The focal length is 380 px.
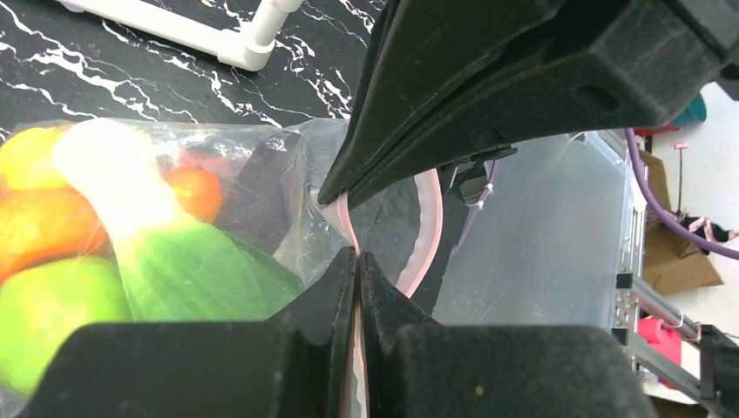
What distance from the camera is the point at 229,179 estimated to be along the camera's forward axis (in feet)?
1.20

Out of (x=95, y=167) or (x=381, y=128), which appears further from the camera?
(x=95, y=167)

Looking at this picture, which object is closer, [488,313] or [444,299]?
[444,299]

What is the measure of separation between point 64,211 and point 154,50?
216 mm

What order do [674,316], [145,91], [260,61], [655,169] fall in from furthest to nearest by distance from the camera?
[655,169] → [674,316] → [260,61] → [145,91]

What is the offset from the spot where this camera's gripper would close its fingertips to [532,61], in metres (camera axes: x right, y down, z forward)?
(0.035, -0.047, -0.078)

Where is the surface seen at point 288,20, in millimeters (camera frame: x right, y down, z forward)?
(-92, -236, 460)

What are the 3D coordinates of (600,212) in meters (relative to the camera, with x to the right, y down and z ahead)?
(0.464, -0.001, 0.728)

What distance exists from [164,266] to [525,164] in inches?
23.16

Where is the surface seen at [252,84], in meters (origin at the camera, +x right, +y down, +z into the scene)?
(-0.124, -0.144, 0.421)

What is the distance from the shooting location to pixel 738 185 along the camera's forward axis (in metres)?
1.90

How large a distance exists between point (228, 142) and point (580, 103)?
1.177 ft

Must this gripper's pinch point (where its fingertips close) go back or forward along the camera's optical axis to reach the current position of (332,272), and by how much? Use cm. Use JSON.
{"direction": "back", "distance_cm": 3.4}

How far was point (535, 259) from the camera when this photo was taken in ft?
1.97

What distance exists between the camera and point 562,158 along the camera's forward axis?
698 millimetres

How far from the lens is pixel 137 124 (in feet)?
1.15

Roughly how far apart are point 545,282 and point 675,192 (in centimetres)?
213.1

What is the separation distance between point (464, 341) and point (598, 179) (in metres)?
0.85

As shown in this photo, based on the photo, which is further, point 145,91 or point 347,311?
point 145,91

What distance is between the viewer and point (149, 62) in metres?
0.37

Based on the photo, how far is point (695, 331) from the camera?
772 mm

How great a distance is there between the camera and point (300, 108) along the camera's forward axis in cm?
44.5

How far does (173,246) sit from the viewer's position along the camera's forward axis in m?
0.21

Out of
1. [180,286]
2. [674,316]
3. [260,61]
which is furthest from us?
[674,316]

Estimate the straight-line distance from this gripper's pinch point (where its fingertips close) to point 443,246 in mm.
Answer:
378

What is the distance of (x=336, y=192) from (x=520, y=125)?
2.88 inches

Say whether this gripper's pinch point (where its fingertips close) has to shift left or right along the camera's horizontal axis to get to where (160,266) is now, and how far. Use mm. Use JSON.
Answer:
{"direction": "left", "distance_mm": 108}
